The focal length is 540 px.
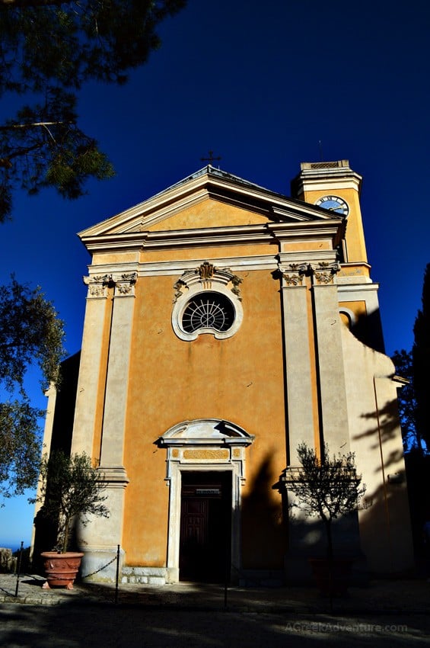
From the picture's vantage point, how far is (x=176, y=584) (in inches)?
471

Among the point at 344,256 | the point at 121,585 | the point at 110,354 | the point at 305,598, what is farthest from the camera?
the point at 344,256

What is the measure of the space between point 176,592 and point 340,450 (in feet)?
15.5

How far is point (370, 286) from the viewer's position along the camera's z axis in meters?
21.0

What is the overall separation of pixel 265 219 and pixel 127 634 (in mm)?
11039

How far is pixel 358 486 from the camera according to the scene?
12.6m

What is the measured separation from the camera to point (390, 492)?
13023 millimetres

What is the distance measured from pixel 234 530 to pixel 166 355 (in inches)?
182

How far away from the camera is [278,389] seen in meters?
13.3

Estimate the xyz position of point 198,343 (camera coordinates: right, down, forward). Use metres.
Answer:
(-0.44, 0.51, 14.11)

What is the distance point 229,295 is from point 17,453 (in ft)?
21.3

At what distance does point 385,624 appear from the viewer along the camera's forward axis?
7848 mm

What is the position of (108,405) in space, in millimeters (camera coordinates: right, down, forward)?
(-2707, 2059, 13750)

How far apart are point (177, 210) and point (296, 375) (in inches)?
239

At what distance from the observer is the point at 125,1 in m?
7.93

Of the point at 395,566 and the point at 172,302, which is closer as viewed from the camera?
the point at 395,566

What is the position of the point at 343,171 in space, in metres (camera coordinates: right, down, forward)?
(5.50, -6.49, 23.14)

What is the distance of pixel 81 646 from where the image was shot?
6516mm

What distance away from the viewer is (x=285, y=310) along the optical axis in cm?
1401

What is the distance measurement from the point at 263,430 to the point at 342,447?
73.7 inches

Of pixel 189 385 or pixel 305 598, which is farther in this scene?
pixel 189 385

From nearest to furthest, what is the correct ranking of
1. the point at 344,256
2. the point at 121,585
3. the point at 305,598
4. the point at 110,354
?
the point at 305,598
the point at 121,585
the point at 110,354
the point at 344,256

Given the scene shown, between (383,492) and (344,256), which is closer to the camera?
(383,492)
